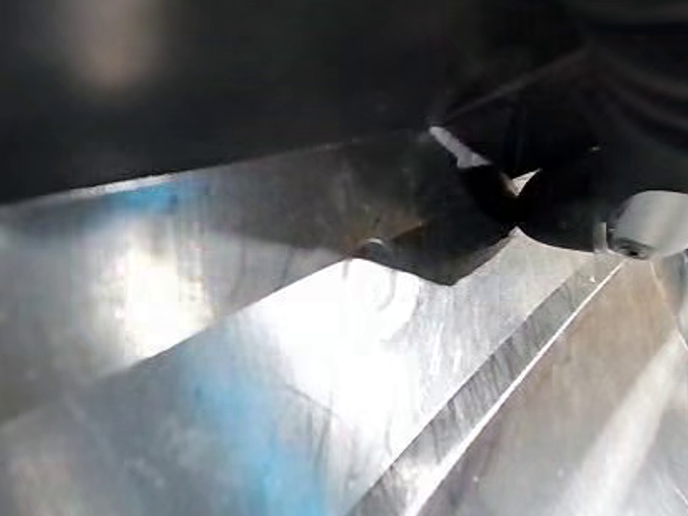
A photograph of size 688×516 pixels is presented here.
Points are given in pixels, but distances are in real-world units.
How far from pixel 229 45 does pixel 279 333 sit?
0.04 metres

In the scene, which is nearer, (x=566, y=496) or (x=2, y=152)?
(x=2, y=152)

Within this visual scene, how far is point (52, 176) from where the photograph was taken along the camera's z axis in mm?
56

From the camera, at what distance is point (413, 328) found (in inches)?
3.51

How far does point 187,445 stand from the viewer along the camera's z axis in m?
0.06

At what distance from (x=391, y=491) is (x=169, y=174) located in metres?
0.06

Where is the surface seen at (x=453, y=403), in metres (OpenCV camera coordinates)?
(0.020, 0.026, 0.091)

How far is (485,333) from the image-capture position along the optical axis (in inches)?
3.98

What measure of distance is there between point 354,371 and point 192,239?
0.104ft

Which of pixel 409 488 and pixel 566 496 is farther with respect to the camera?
pixel 566 496

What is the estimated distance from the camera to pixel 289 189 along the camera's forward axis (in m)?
0.08

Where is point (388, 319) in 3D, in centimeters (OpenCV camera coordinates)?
(0.8, 1.1, 8.6)

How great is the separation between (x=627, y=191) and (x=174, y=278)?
6.2 centimetres

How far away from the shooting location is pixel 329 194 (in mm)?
83

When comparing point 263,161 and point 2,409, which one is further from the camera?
point 263,161

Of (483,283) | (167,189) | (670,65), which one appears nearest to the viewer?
(670,65)

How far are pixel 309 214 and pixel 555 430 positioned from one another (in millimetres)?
72

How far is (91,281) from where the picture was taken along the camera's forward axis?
5.9 centimetres

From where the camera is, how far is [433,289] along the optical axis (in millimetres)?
94

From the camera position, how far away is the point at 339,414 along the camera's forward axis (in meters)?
0.07

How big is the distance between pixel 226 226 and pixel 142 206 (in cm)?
1.1

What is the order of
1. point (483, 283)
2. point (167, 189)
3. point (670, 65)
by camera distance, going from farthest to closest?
point (483, 283), point (167, 189), point (670, 65)

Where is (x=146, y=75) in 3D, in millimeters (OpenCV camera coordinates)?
(-18, -17, 46)
